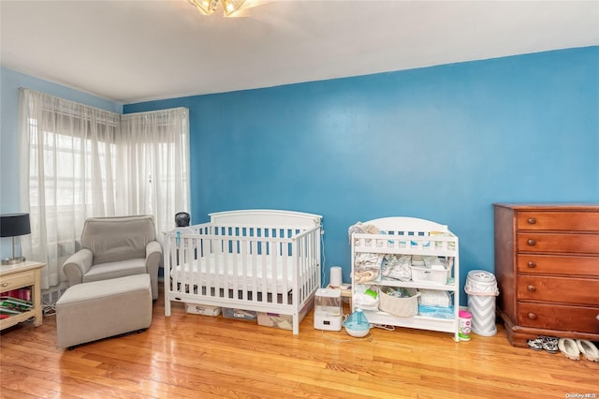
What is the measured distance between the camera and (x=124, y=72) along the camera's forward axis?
2883mm

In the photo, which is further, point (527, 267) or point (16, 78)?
point (16, 78)

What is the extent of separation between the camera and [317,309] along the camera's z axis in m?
2.54

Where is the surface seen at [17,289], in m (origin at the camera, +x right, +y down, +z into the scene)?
(-2.53, 0.81, 2.56)

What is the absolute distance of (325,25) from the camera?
6.86 ft

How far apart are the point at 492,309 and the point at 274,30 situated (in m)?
2.82

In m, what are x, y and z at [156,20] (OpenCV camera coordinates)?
(-1.00, -1.25, 2.00)

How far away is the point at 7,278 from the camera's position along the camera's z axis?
2373mm

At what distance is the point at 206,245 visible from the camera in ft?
8.82

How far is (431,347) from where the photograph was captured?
2.18 metres

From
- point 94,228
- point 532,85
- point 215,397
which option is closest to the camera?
point 215,397

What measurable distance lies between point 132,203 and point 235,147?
5.30 ft

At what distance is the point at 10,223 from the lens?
2418mm

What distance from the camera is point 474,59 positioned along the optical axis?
8.66ft

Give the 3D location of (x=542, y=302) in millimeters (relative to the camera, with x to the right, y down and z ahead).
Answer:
(1798, 759, 2113)

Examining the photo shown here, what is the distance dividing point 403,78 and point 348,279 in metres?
2.14

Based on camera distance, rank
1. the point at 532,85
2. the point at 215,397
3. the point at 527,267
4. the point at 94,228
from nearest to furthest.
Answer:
the point at 215,397
the point at 527,267
the point at 532,85
the point at 94,228

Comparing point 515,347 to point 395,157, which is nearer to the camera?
point 515,347

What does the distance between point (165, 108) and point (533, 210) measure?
13.2 feet

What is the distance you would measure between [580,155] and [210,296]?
3.51 m

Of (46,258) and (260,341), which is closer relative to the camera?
(260,341)

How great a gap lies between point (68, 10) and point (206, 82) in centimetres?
137

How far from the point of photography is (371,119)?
2.96m
